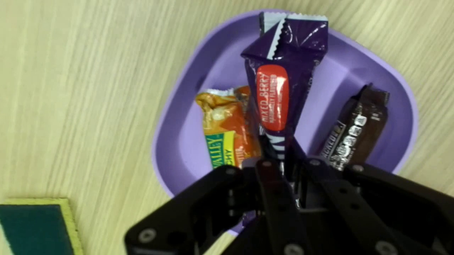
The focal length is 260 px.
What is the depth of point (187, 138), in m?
0.239
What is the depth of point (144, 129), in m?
0.241
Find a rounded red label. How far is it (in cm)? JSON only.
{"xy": [272, 97], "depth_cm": 13.9}
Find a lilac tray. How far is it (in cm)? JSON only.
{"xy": [177, 123], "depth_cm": 22.8}
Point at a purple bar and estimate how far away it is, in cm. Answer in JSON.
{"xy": [297, 78], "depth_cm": 13.5}
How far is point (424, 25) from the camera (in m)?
0.194
